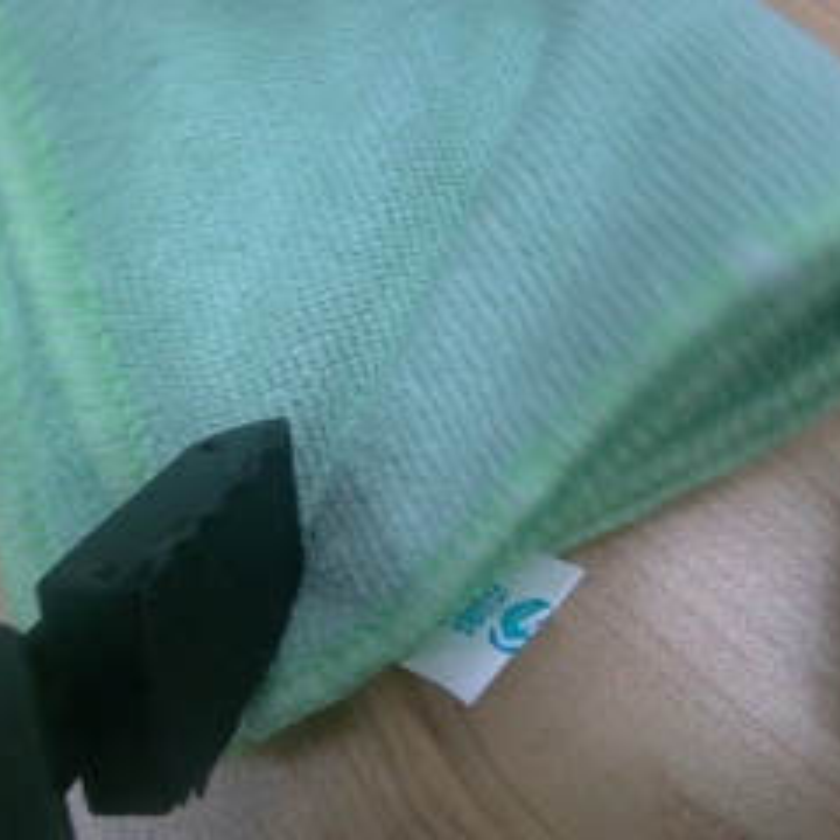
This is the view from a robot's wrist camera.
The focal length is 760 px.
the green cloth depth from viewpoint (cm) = 9
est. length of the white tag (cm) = 2
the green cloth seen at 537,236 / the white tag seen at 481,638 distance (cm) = 5
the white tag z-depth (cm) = 9
